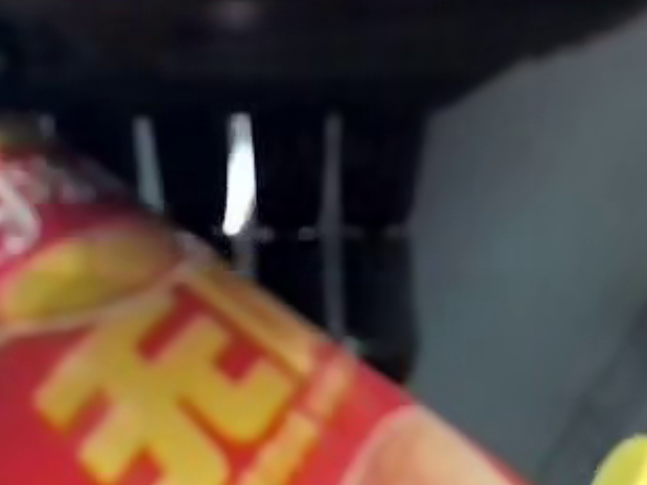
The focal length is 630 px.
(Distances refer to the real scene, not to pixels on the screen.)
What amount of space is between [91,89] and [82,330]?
0.03 metres

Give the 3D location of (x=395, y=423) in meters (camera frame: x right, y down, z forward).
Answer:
(0.010, 0.025, 0.087)

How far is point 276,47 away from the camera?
0.207 feet

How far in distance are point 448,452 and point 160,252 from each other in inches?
1.91

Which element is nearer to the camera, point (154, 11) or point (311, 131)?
point (154, 11)

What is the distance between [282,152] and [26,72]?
0.155 ft

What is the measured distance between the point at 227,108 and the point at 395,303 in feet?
0.17

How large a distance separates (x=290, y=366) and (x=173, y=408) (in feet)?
0.06

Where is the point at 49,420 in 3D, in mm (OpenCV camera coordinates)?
(-33, 22, 74)

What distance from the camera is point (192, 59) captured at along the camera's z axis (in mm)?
64

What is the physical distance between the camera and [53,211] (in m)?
0.08

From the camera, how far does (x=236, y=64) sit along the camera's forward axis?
0.07m

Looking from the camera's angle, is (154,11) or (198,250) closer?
(154,11)

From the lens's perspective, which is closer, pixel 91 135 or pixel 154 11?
pixel 154 11

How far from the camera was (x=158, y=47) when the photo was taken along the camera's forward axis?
0.204 ft

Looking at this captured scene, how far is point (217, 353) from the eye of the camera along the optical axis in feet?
0.27

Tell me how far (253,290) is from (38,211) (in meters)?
0.03

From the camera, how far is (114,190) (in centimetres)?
8.8

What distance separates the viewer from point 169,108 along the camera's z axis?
0.08m

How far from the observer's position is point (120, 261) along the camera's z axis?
0.272ft

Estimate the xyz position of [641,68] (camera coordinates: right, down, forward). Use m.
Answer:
(0.245, -0.135, 0.525)
